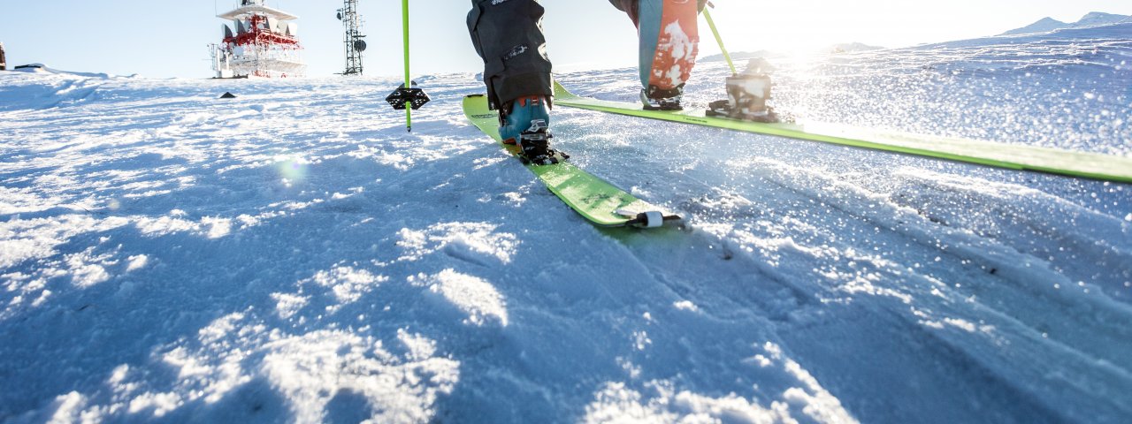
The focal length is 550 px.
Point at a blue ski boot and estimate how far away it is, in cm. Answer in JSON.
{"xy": [530, 130], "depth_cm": 139.6}
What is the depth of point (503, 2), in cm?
136.0
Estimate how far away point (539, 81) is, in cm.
138.2
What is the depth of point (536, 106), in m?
1.41
